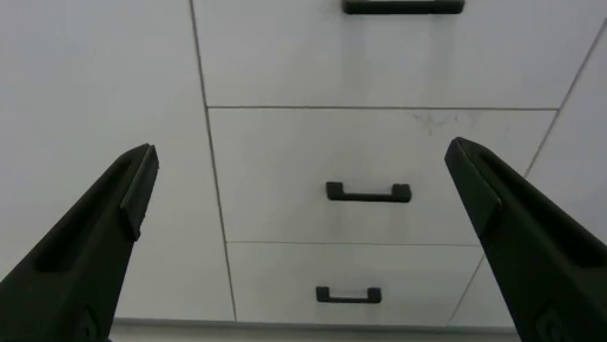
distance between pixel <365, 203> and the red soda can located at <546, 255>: Red soda can not found.
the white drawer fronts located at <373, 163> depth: 468 mm.
